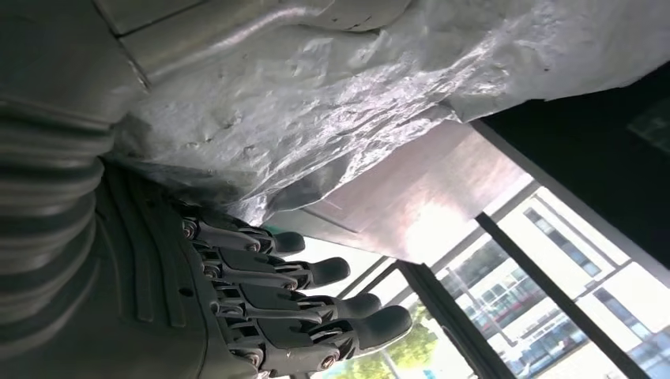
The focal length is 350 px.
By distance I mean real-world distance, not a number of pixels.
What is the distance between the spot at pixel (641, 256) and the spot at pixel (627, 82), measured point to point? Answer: Best guess: 11.1 cm.
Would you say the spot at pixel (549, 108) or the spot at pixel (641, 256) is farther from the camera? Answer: The spot at pixel (549, 108).
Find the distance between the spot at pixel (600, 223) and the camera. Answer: Around 22.3 cm.
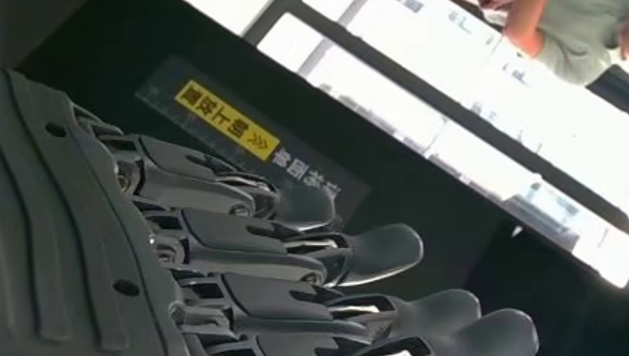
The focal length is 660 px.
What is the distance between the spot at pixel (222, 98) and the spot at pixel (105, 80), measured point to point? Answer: Best guess: 9.3 cm.
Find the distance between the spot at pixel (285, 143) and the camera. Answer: Around 53.9 cm.
